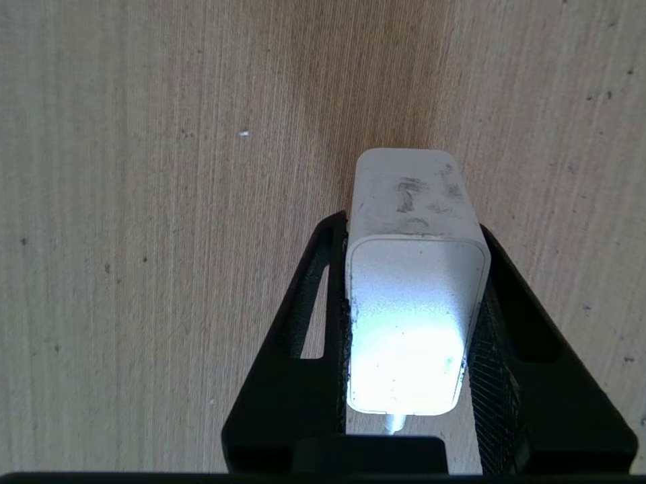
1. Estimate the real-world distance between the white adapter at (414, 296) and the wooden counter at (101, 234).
4.2 in.
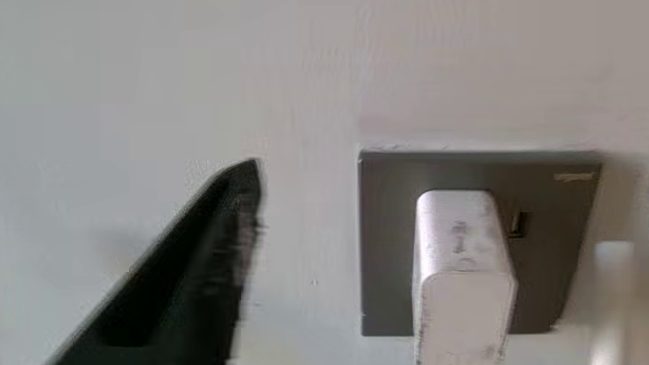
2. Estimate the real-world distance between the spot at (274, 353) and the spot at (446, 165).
4.9 in.
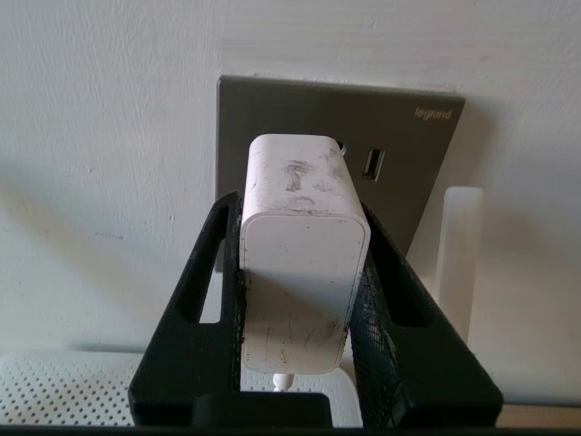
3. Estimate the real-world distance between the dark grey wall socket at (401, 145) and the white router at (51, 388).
8.3 in.
